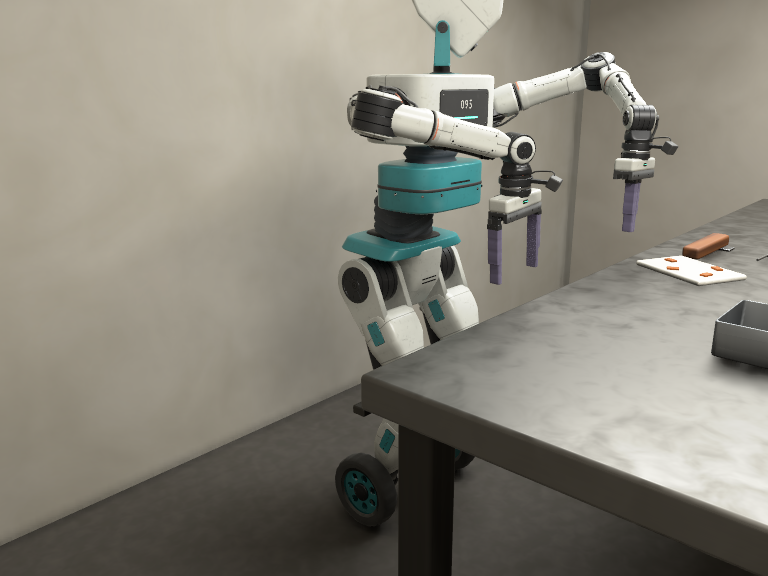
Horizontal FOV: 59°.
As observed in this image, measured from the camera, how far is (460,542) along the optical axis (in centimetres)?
189.1

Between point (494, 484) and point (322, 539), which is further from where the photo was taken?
point (494, 484)

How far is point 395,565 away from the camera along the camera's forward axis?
1.80 meters

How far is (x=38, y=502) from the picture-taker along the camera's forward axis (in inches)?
76.50

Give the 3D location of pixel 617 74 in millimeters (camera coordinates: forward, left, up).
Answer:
(1722, -590, 539)

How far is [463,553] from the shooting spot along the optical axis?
1.85 metres

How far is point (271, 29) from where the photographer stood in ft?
7.31

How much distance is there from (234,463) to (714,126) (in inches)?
105.69

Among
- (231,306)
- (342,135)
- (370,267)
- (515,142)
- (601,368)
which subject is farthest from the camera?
(342,135)

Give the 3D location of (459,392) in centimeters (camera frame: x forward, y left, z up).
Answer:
(96.6, -10.7, -14.8)

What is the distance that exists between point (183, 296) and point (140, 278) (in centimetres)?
16.4

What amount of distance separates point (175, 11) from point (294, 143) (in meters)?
0.59

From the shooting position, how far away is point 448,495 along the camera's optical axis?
1.09m

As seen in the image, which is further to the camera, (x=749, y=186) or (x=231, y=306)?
(x=749, y=186)

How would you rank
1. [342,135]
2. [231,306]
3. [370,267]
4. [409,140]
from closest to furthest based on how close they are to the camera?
1. [409,140]
2. [370,267]
3. [231,306]
4. [342,135]

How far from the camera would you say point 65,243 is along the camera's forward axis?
6.105 feet

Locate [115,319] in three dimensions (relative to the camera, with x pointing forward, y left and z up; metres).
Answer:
(2.012, 0.793, -0.093)

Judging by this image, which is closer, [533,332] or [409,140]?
[533,332]

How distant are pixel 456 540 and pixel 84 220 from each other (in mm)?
1363

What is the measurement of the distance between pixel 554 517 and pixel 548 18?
99.64 inches

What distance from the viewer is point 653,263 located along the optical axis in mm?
1604

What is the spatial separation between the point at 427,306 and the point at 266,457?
81.3 cm

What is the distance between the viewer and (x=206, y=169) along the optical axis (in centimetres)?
214.5
